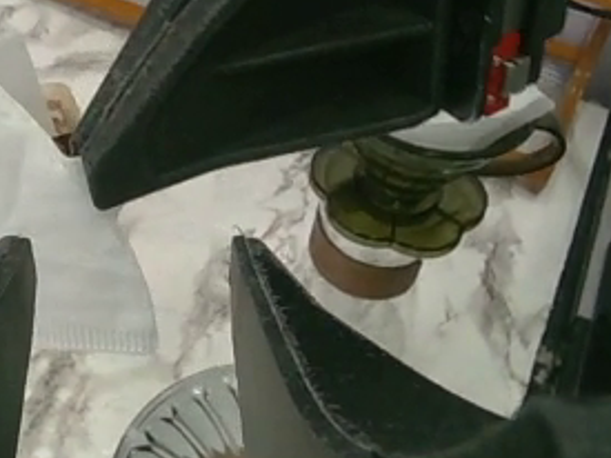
Q: depth from camera for point (x=169, y=314)
A: 58 cm
Q: depth from camera for point (x=76, y=214)
A: 19 cm
Q: depth from camera for point (x=556, y=163)
A: 73 cm
Q: depth from camera for point (x=1, y=365)
A: 11 cm
Q: depth from camera for point (x=367, y=45)
A: 18 cm
Q: depth from camera for point (x=192, y=296)
A: 59 cm
Q: Please tell me the depth of point (x=287, y=27) as seen from the camera.
A: 18 cm
